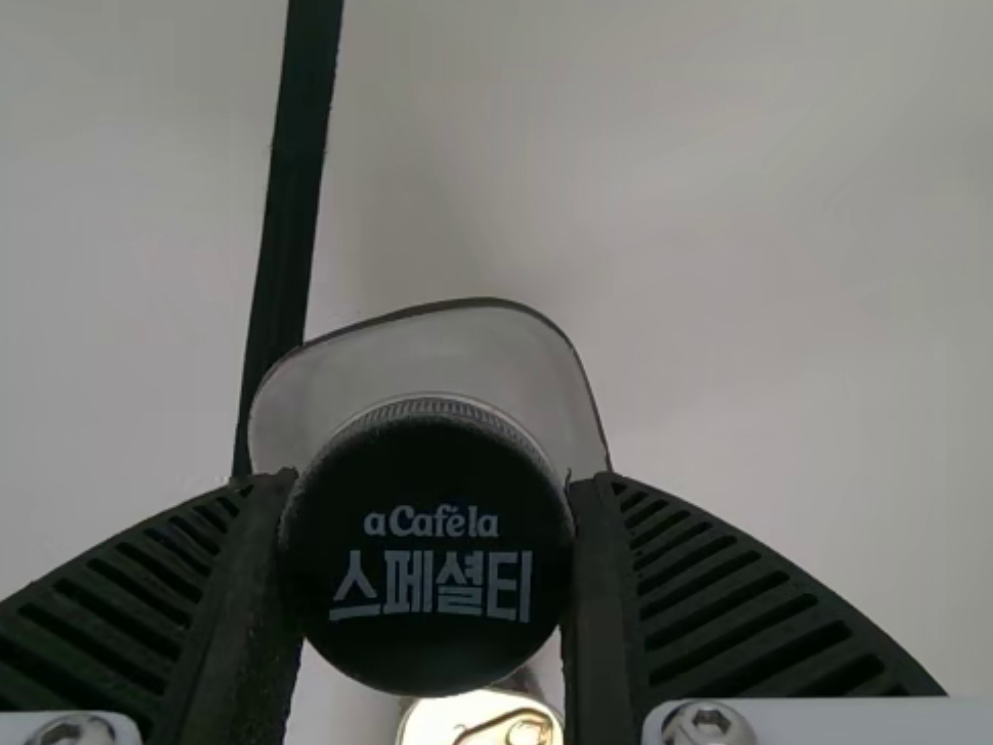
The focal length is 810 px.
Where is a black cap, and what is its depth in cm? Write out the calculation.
Position in the image: (424, 537)
Edge pixels: (281, 546), (570, 546)
Size in pixels = 570 - 281 = 289 px
Physical size ~ 3.7 cm
Distance from the camera = focal length * physical size / size in pixels = 810 * 3.7 / 289 = 10.4 cm
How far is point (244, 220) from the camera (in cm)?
28.8
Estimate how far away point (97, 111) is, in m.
0.28
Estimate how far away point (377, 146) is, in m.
0.29
